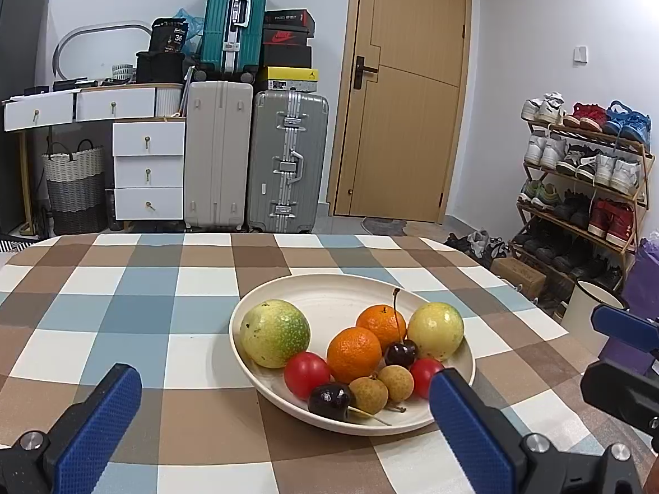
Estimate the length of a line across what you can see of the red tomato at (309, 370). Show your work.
Physical size ≈ 3.0 cm
Edge pixels: (288, 386), (324, 360)
Size in pixels = √((324 - 288)² + (386 - 360)²) = 44 px
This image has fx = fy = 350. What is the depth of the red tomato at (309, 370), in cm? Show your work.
Depth = focal length × physical size / size in pixels = 350 × 3.0 / 44 = 23.9 cm
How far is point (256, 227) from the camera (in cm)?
194.0
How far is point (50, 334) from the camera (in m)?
0.27
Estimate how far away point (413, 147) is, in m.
2.64
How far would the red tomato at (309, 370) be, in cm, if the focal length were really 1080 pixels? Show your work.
Depth = focal length × physical size / size in pixels = 1080 × 3.0 / 44 = 73.6 cm
